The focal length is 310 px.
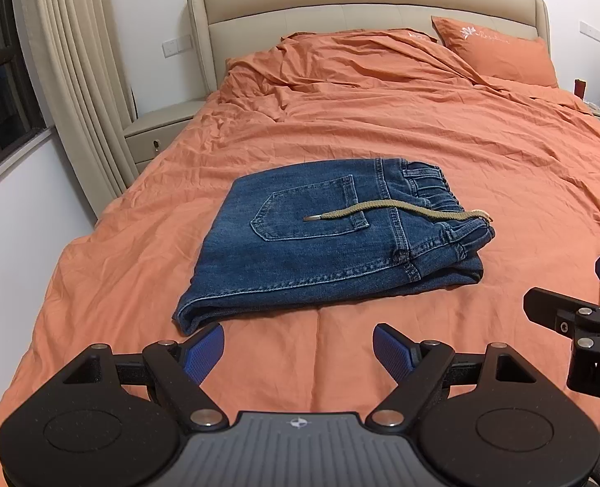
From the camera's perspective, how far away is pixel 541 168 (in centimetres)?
48.2

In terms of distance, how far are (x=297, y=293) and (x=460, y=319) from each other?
16.4 cm

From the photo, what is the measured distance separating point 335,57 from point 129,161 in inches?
40.84

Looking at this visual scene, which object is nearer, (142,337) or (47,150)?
(142,337)

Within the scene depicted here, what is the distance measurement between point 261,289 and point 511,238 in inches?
13.15

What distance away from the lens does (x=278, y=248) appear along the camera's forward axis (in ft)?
1.07

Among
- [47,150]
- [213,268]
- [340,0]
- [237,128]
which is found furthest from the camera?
[340,0]

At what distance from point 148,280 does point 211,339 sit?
265mm

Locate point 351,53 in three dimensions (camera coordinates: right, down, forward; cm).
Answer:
(19.3, -71.4, 98.6)

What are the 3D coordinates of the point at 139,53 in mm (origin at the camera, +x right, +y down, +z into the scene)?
(-883, -1064, 1297)

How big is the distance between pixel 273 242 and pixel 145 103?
1654 millimetres

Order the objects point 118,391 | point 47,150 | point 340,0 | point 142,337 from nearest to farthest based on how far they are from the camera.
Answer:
1. point 118,391
2. point 142,337
3. point 47,150
4. point 340,0

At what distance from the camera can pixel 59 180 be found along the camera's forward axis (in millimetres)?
1001

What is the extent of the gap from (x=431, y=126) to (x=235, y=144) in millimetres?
442

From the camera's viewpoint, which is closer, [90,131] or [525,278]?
[525,278]

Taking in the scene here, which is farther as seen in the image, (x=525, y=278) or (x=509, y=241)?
(x=509, y=241)

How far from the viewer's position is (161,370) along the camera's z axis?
0.250 ft

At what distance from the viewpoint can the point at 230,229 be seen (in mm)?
384

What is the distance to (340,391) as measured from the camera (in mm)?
226

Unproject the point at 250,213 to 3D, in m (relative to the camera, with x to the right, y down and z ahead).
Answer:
(-0.066, -0.040, 0.406)

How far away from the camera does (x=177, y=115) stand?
4.323 feet

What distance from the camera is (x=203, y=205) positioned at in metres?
0.46

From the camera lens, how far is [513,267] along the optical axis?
308 mm
